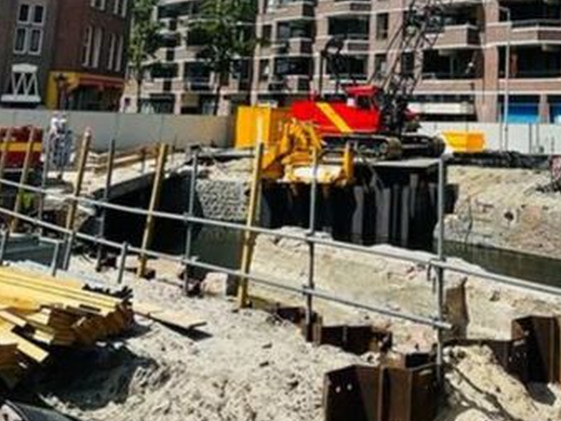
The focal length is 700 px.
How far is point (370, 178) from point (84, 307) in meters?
21.9

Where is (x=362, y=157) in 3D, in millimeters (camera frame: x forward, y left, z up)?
(29178, -3613, 2273)

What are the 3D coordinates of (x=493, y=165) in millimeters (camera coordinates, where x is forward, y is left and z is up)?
(32596, -10458, 2201)

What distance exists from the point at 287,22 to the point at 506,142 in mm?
28316

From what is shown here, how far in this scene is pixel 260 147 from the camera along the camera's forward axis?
38.6ft

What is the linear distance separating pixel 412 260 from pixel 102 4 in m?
44.4

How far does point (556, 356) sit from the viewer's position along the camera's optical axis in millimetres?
7774

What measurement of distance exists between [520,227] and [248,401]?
20.9m

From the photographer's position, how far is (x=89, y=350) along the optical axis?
805 centimetres

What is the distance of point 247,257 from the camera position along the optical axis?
12.2 metres

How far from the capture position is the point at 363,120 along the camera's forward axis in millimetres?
30857

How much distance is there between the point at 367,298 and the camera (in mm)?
17755

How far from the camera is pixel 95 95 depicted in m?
47.4

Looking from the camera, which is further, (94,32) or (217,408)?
(94,32)

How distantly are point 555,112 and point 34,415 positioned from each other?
40.2 meters

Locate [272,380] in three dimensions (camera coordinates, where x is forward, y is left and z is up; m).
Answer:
(7.13, -0.02, -1.62)

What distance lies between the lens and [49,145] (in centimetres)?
2407

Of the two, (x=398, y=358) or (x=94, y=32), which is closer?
(x=398, y=358)

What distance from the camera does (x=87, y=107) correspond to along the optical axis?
155 ft

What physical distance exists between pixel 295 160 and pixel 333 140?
16.5 feet
